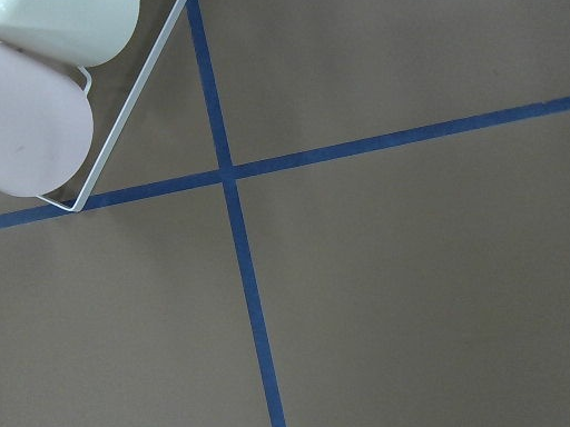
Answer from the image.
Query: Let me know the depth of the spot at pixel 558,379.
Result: Around 37.2 cm.
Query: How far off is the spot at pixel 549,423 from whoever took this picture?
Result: 37.1 cm or so.
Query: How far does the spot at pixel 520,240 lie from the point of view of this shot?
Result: That's 37.7 cm.
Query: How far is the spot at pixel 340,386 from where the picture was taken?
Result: It's roughly 37.0 cm from the lens.
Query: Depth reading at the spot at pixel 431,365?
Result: That's 37.2 cm.
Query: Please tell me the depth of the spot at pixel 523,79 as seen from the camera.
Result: 38.3 cm, roughly.
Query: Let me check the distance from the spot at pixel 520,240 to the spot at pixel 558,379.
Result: Approximately 10.2 cm.
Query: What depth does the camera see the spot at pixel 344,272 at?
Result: The depth is 37.4 cm.
